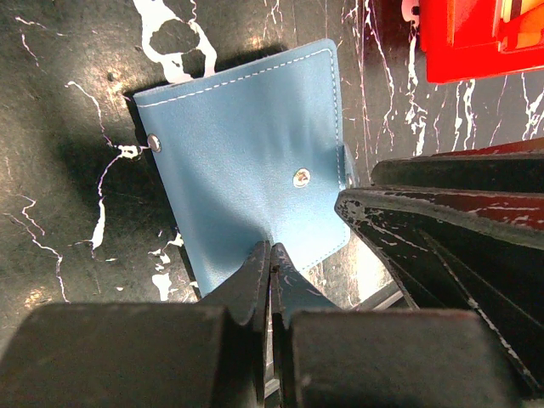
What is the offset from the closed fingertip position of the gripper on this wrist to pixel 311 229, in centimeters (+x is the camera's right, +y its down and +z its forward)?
(2.1, -0.8, 1.3)

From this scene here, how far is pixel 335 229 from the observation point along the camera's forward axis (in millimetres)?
172

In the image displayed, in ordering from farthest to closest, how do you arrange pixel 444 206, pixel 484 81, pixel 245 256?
pixel 484 81
pixel 245 256
pixel 444 206

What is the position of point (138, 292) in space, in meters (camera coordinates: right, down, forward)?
(-0.058, 0.037, 0.141)

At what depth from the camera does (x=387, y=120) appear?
0.614 ft

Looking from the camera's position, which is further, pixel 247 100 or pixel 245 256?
pixel 245 256

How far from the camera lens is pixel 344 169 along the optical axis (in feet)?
0.526

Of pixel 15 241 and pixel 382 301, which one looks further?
pixel 382 301

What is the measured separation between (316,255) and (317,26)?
0.108 meters

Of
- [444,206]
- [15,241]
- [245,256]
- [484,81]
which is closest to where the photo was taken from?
[444,206]

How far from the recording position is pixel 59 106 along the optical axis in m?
0.105

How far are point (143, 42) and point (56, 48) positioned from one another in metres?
0.026

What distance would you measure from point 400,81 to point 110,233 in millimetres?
166

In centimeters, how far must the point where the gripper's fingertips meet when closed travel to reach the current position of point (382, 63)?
11.4

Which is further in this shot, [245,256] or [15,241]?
[245,256]

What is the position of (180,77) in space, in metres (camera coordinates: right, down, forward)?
(-0.034, -0.048, 0.122)

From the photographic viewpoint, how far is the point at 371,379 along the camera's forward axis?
0.096 feet

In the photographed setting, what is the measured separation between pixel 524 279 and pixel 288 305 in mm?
58

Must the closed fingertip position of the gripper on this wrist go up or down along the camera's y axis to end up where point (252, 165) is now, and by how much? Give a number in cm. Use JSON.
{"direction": "up", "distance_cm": 3.6}

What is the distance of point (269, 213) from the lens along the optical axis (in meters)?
0.143

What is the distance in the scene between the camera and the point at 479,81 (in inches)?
8.78

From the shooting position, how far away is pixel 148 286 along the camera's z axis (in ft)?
0.467

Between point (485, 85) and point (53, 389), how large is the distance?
0.280 m

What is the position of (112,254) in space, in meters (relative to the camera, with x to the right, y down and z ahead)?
(-0.063, 0.019, 0.130)

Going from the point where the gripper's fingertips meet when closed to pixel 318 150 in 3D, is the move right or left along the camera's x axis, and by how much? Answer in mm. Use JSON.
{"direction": "right", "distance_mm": 22}

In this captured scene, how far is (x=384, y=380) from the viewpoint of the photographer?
2.9 cm

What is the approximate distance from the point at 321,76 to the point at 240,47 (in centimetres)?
3.4
